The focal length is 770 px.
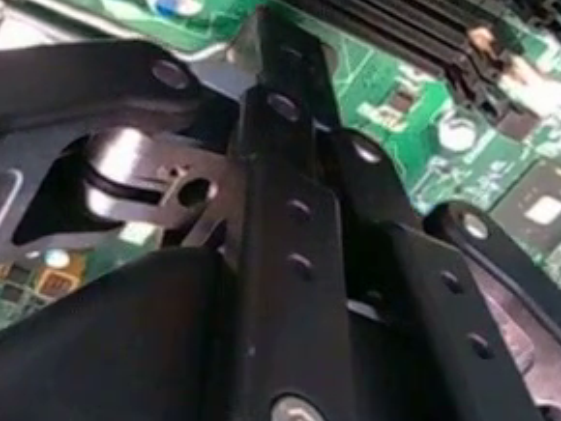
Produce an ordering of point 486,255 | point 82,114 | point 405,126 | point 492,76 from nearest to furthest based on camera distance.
1. point 82,114
2. point 486,255
3. point 492,76
4. point 405,126

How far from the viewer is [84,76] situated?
0.102 metres

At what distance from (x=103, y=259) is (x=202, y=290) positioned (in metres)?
0.119

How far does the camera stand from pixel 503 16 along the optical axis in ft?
0.513

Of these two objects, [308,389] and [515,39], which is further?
[515,39]

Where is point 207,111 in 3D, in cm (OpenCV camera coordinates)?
(-1.2, -1.6, 12.1)

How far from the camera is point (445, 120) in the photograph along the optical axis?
0.174 meters

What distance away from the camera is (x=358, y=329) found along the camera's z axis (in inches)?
3.76

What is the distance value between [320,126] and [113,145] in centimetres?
3.6

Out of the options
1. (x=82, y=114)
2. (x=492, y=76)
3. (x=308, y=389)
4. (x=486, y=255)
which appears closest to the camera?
(x=308, y=389)

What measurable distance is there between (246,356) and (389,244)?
3.8 centimetres

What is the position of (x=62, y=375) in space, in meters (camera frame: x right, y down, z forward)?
(-0.020, 0.015, 0.070)

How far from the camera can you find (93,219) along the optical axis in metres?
0.114

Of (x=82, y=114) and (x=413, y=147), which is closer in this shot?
(x=82, y=114)

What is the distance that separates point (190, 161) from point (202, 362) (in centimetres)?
4.4

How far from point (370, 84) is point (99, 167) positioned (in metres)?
0.074

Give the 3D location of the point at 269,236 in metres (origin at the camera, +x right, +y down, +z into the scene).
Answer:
(-0.001, 0.003, 0.089)

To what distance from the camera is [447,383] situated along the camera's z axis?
85mm

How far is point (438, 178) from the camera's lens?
18.5cm

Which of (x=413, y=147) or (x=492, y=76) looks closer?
(x=492, y=76)

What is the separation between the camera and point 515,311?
0.117 meters

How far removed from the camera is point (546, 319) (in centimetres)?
11.4

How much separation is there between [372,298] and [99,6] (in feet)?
0.279
